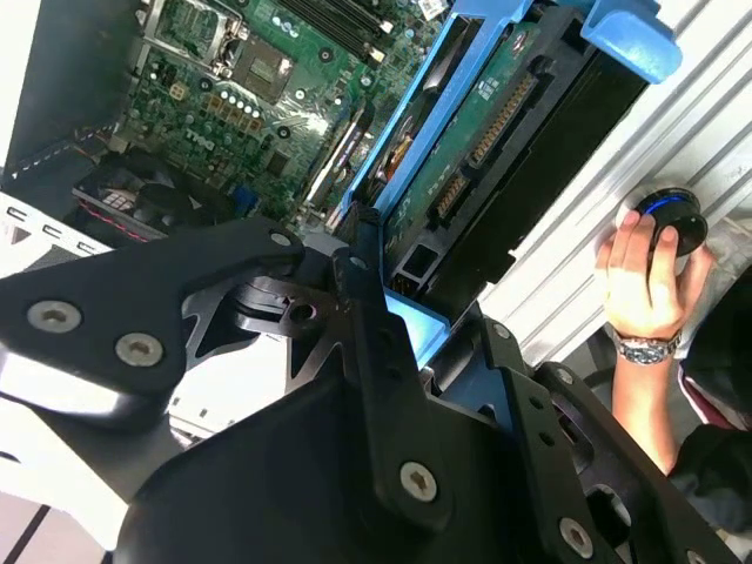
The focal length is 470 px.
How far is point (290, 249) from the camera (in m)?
0.107
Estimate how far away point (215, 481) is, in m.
0.059
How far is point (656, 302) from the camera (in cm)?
43.0
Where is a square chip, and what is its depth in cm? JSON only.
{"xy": [264, 67], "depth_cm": 38.2}
